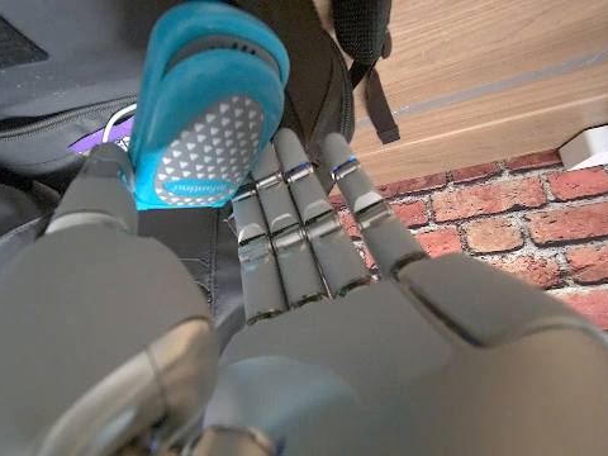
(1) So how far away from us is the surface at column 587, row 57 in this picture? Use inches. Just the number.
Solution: 14.2
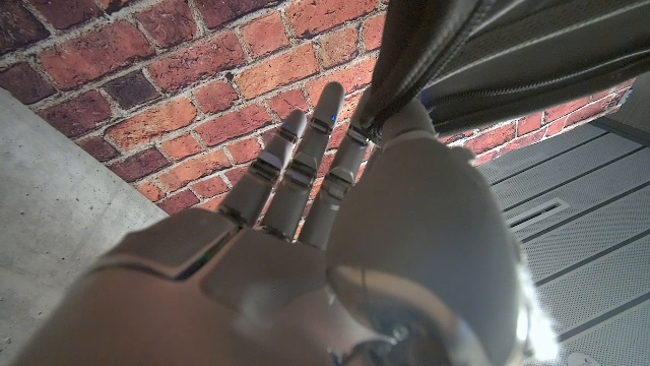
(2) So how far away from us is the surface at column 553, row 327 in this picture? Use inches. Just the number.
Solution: 38.3
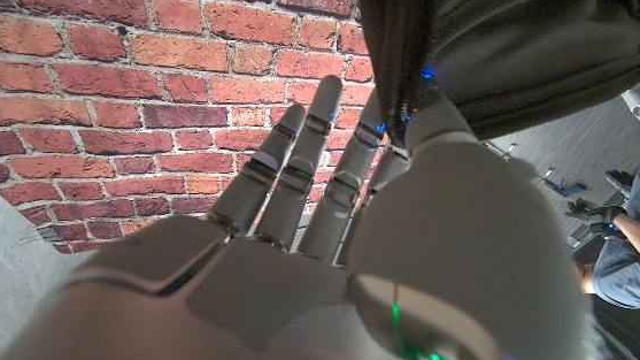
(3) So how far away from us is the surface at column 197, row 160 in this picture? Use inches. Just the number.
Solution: 29.5
